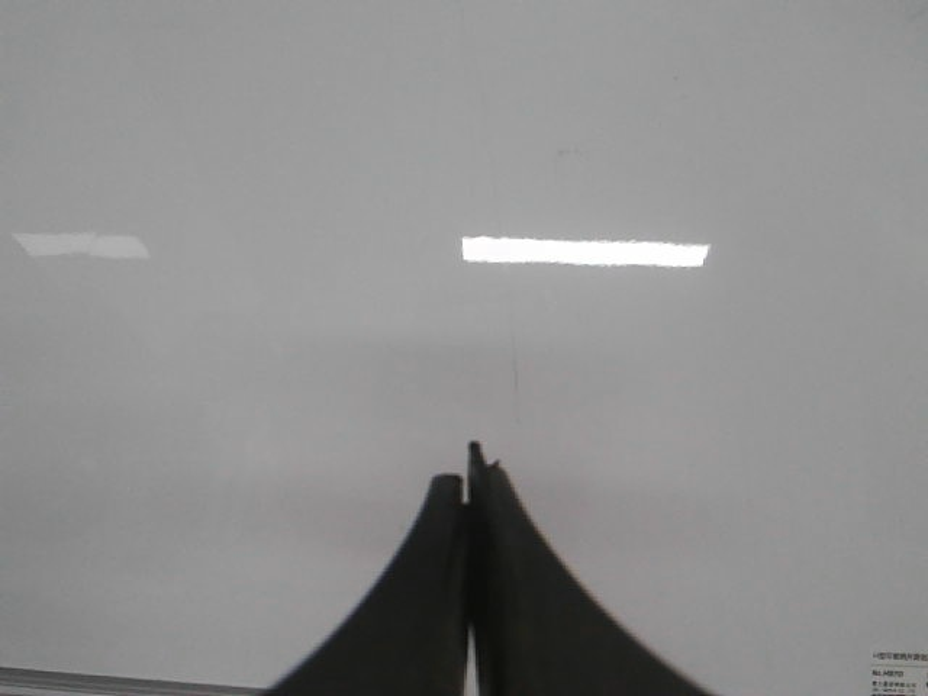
forward distance from fingertips along the gripper's pointing direction to the small printed label:
142mm
the small printed label above/below tool axis (wrist cam):
Down 176mm
required lateral move for the small printed label:
Right
